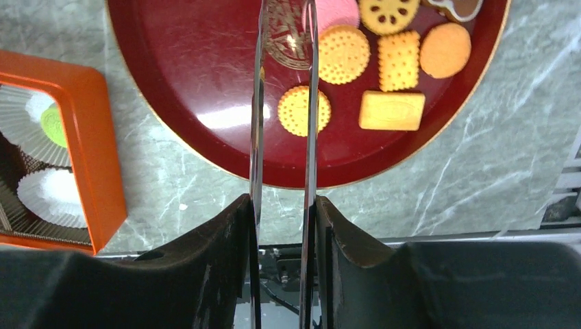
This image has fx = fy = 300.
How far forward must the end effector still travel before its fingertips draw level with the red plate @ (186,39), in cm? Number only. 16.5
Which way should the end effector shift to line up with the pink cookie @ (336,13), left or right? right
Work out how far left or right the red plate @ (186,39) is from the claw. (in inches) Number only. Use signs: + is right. -3.5
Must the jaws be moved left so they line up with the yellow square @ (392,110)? no
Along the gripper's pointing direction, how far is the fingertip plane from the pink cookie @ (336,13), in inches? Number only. 6.2
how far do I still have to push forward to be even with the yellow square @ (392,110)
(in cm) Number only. 13.1
